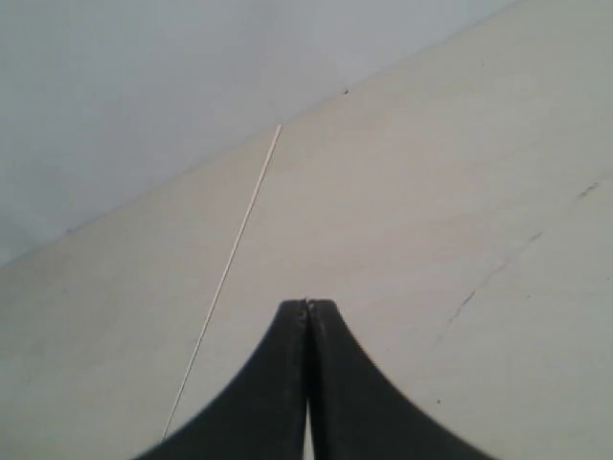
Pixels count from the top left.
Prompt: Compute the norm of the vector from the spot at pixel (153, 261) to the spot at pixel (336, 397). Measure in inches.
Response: 25.1

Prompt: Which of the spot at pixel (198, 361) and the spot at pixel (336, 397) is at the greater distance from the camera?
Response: spot at pixel (198, 361)

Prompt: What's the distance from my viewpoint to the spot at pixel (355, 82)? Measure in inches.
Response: 26.7

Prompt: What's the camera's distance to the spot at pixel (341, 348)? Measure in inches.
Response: 3.6

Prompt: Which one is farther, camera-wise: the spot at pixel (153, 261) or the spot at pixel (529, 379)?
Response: spot at pixel (153, 261)

